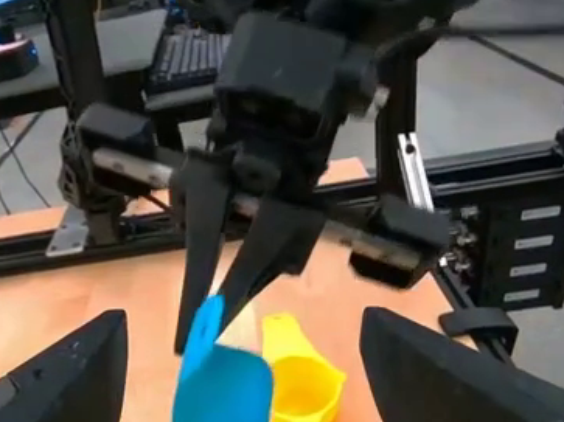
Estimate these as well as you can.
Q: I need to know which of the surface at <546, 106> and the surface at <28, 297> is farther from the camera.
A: The surface at <546, 106>.
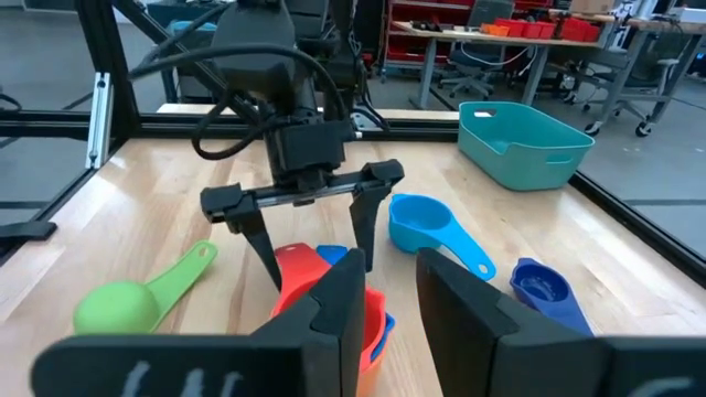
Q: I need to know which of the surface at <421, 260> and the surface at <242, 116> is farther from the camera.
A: The surface at <242, 116>.
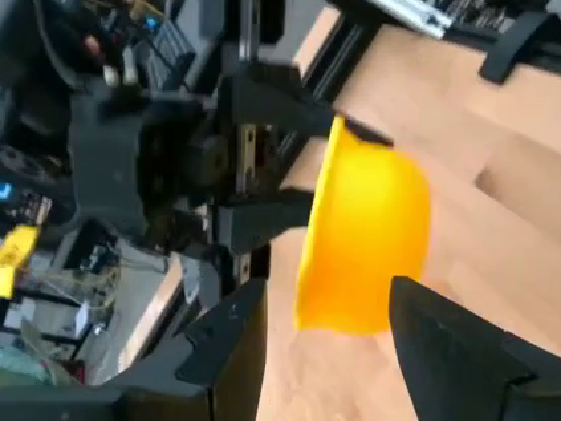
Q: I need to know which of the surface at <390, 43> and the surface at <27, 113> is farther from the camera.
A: The surface at <390, 43>.
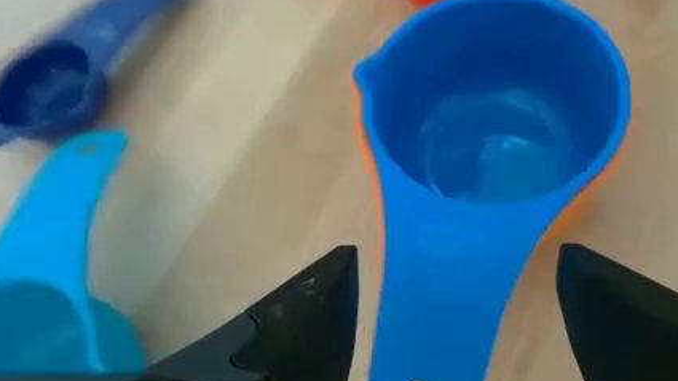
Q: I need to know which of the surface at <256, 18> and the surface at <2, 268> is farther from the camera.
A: The surface at <256, 18>.
